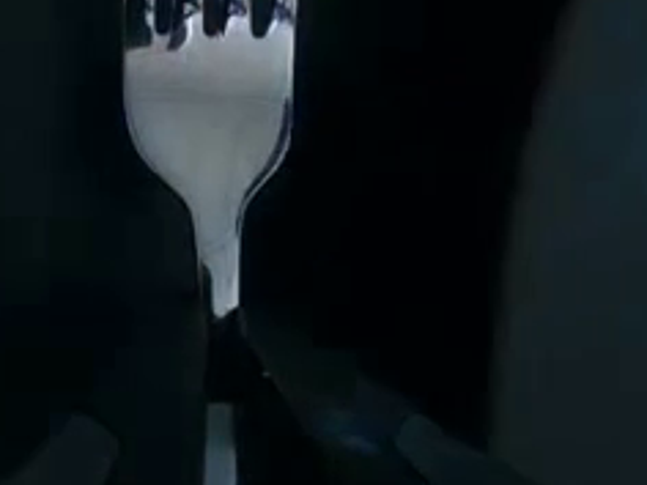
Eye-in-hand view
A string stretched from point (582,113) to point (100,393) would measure 0.117 metres.
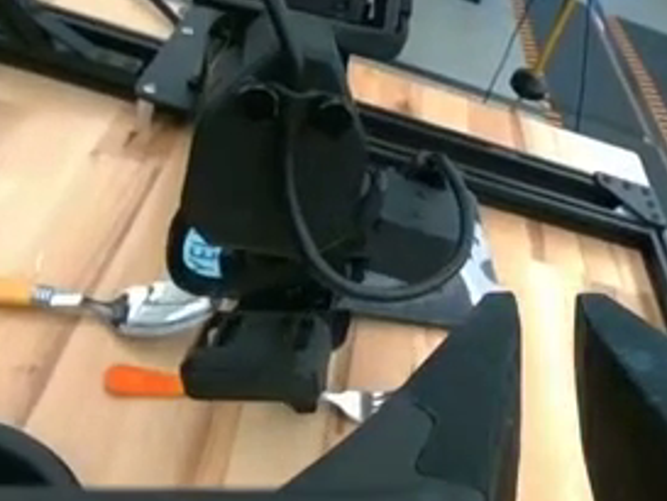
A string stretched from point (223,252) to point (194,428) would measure 0.147 metres.
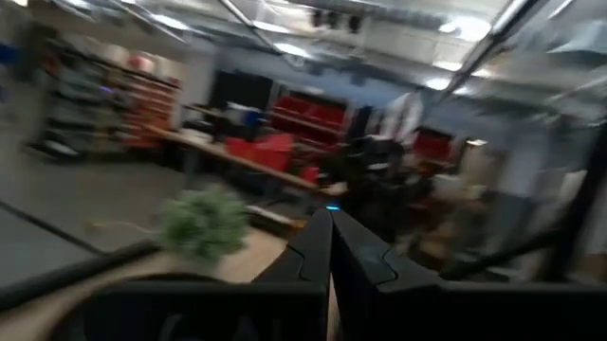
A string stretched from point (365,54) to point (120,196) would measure 3.445 metres.
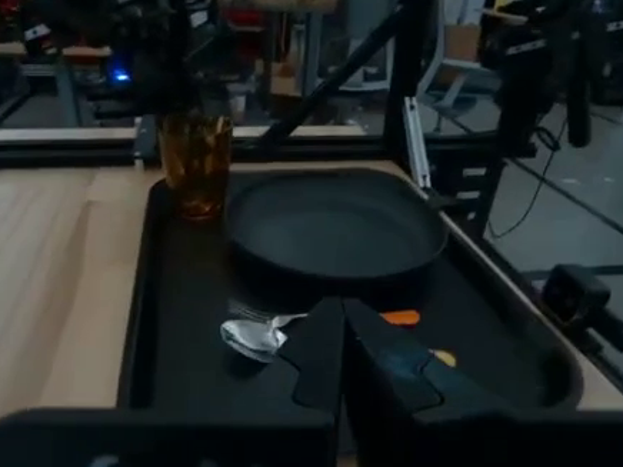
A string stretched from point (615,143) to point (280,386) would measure 4.277 metres.
